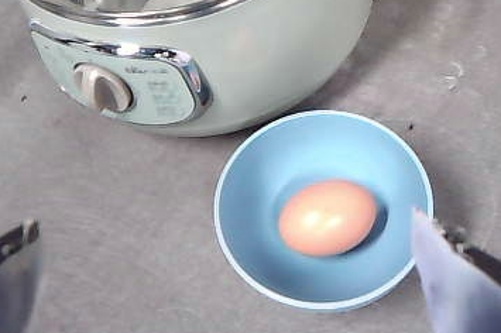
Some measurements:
the egg z-depth: 0.365 m
lateral correction for the egg: 0.053 m right
tool-frame move to the blue bowl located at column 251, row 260: 0.011 m right, 0.136 m down, 0.193 m forward
fingertips to the steamer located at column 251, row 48: 0.240 m
